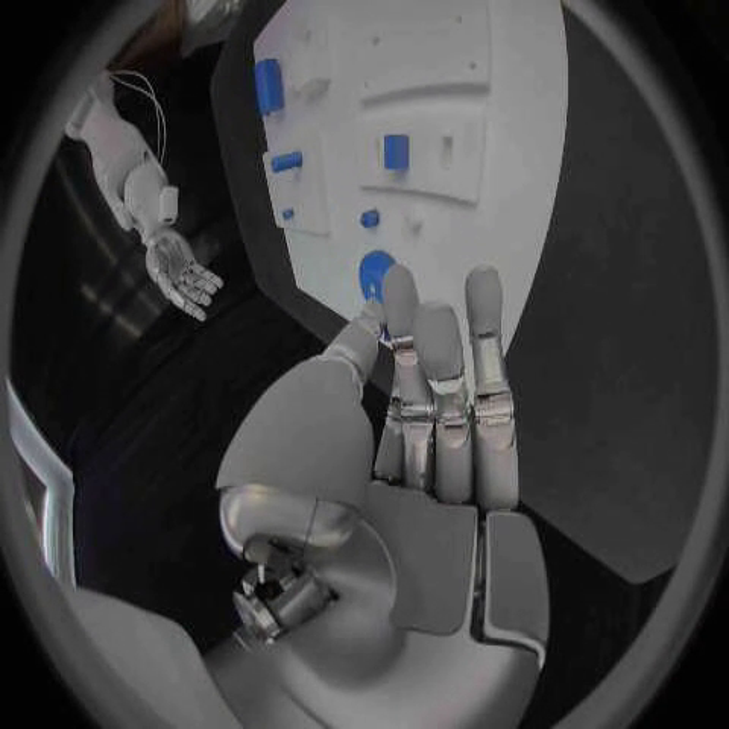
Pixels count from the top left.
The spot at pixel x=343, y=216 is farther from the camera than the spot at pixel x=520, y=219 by 117 millimeters.
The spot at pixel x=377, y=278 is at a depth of 212 millimeters.
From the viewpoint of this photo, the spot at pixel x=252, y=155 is 297 millimeters away.
